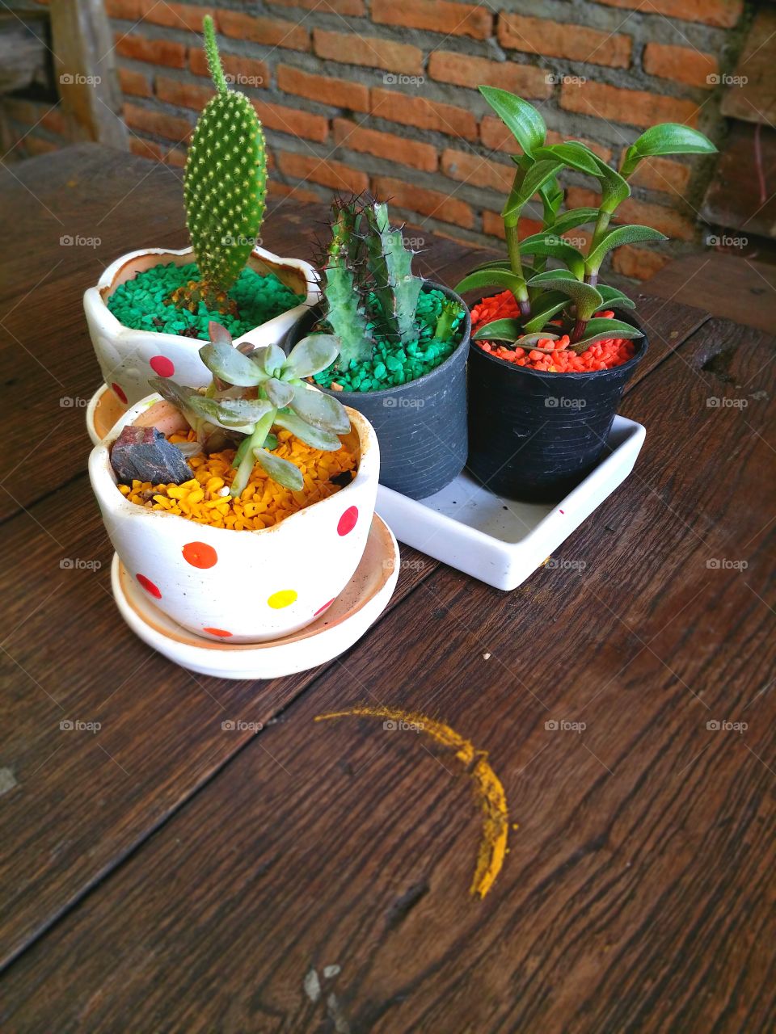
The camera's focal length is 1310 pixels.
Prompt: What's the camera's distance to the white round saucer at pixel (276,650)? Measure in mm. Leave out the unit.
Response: 460

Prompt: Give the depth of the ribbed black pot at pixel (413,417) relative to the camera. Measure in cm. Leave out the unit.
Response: 50.1

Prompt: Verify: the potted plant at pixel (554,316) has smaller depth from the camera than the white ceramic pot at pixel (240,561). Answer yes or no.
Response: no

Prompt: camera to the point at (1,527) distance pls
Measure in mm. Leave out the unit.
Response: 532

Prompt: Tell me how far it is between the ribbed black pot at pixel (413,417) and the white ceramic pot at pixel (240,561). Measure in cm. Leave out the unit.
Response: 10.2

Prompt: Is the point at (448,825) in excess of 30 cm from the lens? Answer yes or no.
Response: yes

